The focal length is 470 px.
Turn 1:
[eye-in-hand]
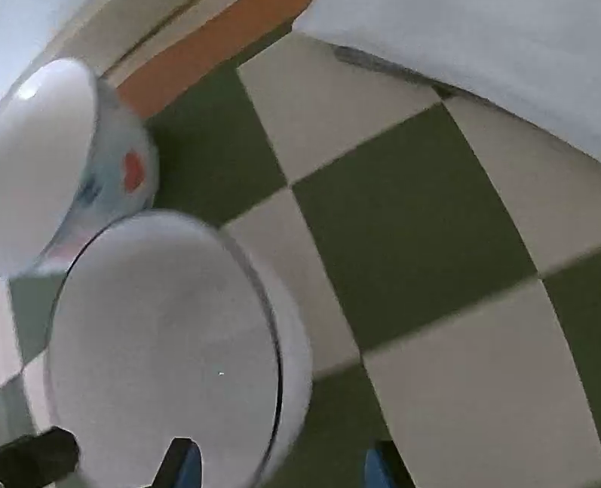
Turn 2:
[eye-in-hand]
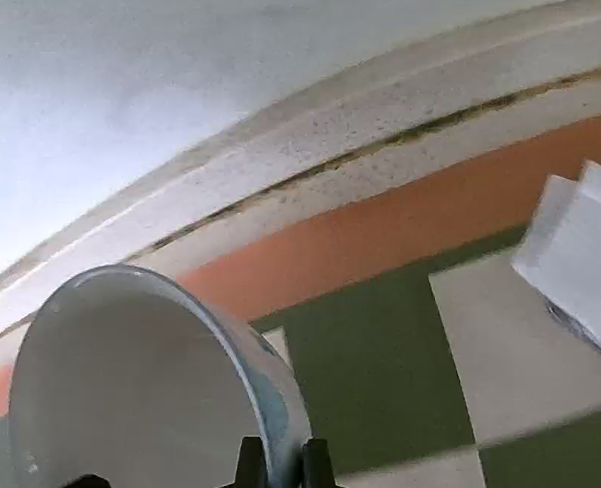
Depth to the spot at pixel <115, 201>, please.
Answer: 23.6 centimeters from the camera.
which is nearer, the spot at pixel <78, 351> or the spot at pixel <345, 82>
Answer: The spot at pixel <78, 351> is closest.
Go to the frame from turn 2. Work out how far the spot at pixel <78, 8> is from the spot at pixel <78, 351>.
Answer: About 12.1 centimeters.
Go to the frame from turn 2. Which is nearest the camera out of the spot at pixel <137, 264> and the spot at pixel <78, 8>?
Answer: The spot at pixel <78, 8>, it seems.
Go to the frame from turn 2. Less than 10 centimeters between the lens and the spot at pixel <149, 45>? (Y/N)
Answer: N.
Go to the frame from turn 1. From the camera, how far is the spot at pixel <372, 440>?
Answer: Roughly 17.0 centimeters from the viewpoint.
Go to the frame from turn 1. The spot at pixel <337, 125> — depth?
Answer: Approximately 20.1 centimeters.
